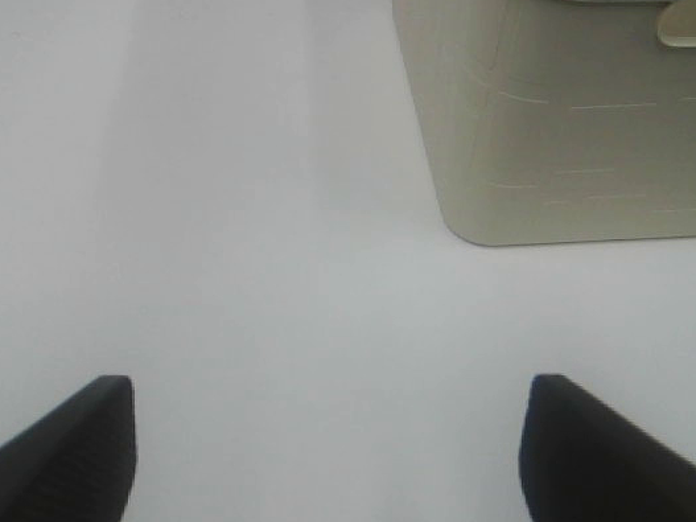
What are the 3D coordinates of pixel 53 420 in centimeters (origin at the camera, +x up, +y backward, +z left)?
(-2.3, -9.7, 4.3)

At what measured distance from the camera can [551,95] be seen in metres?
0.354

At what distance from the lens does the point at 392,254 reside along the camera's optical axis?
17.48 inches

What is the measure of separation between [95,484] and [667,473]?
80 millimetres

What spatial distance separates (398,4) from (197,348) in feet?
1.179

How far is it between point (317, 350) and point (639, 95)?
0.746 feet

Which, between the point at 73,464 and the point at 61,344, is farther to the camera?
the point at 61,344

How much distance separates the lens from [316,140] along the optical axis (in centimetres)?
50.7

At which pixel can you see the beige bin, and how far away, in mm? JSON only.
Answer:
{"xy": [567, 115], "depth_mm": 365}

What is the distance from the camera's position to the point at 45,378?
1.225ft

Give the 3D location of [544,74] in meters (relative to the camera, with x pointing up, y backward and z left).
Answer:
(0.096, -0.344, -0.101)

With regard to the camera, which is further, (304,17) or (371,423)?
(304,17)

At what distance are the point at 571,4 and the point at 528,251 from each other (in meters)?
0.183

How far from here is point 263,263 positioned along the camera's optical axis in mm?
432

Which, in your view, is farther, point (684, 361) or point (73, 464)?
point (684, 361)

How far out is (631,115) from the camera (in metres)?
0.370

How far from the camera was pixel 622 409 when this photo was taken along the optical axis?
38.7 cm

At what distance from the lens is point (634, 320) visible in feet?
1.394
